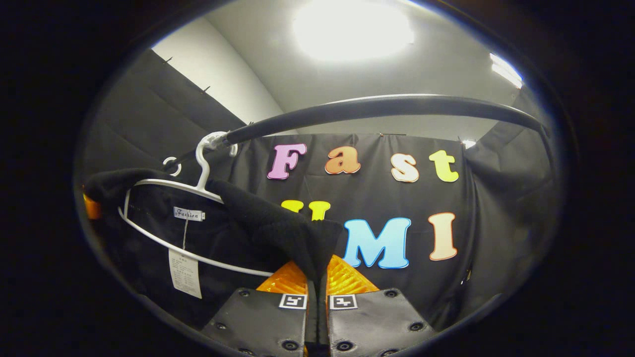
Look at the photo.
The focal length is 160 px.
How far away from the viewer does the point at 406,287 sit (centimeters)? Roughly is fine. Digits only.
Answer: 51
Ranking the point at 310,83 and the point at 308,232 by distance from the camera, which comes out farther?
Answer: point at 310,83
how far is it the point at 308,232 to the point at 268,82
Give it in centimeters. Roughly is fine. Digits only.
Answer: 269
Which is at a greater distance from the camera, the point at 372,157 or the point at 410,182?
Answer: point at 372,157
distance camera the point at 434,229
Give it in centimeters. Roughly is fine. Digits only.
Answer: 61
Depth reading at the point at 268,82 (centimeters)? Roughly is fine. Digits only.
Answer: 193
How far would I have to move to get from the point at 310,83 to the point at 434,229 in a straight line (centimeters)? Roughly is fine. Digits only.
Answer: 236
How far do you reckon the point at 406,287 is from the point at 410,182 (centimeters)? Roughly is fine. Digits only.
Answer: 65
